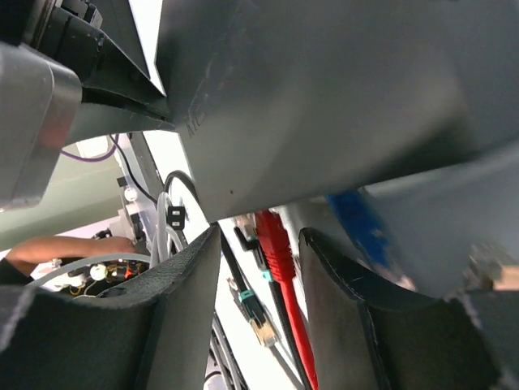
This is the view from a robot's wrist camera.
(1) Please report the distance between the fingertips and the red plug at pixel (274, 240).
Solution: 0.7 cm
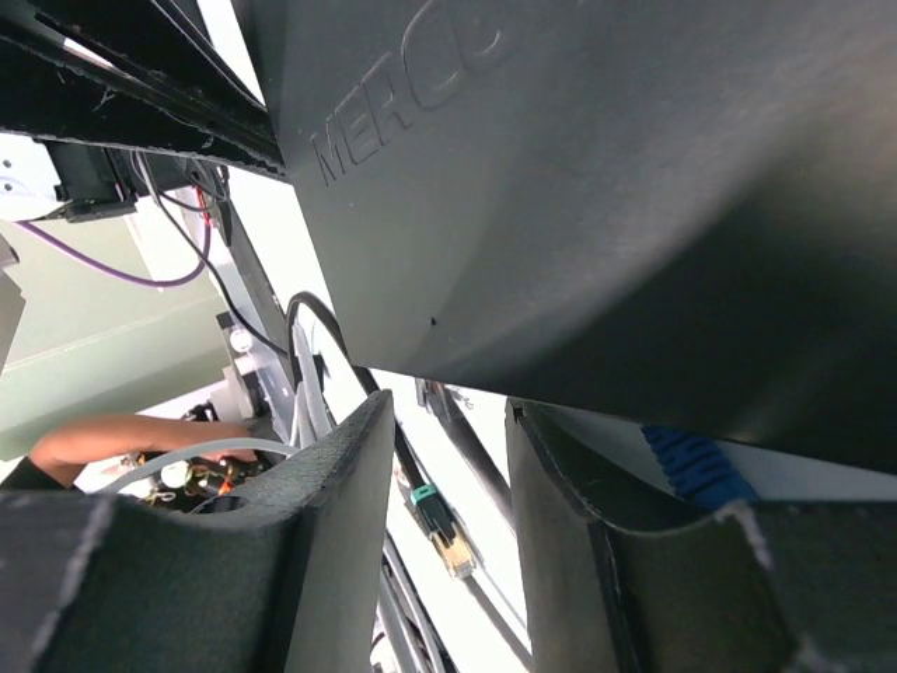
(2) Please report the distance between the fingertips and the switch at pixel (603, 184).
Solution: 9.4 cm
